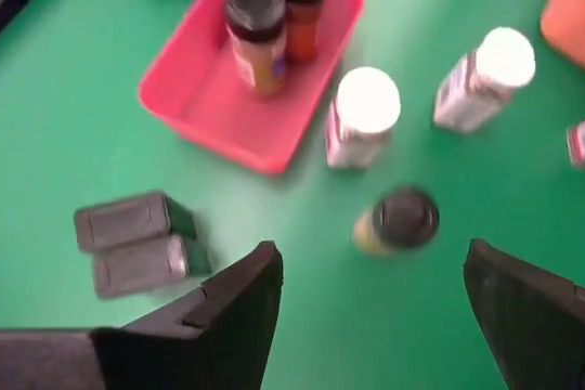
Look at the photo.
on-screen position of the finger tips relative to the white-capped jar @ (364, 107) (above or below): Below.
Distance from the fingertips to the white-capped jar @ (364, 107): 6.4 inches.
